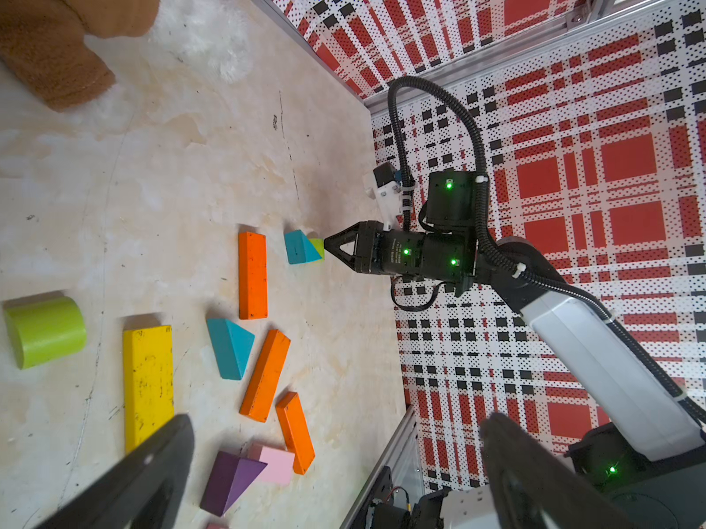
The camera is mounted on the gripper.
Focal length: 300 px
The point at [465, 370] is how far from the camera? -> ~714 millimetres
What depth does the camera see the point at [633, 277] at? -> ~577 millimetres
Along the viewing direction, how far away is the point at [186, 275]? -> ~260 millimetres
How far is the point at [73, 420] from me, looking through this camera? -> ~181 millimetres
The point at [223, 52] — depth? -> ~257 millimetres
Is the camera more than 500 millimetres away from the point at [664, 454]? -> No
